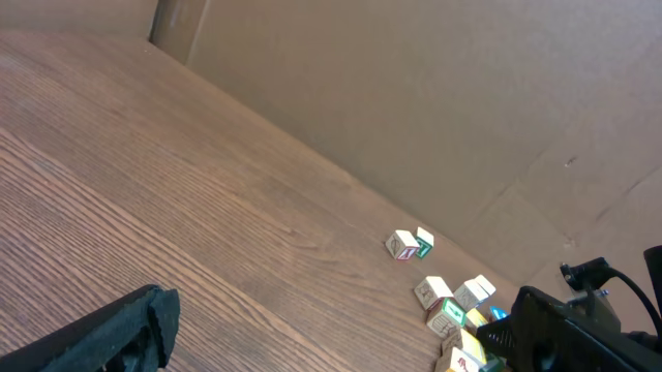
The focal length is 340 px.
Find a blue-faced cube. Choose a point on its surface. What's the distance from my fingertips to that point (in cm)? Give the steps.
Where the fingertips would meet: at (328, 305), depth ≈ 9.5 cm
Blue-faced cube: at (424, 237), depth ≈ 50.6 cm
Forward = object depth - fingertip depth = 50.6 - 9.5 = 41.1 cm
Right of the fingertips ≈ 14.0 cm
Down from the fingertips ≈ 4.2 cm
Total distance = √(forward² + right² + down²) = √(41.1² + 14.0² + 4.2²) = 43.6 cm
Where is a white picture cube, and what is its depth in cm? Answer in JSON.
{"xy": [470, 295], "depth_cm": 45.0}
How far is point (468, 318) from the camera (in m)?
0.394
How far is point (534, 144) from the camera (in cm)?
54.1
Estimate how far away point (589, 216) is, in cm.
55.2
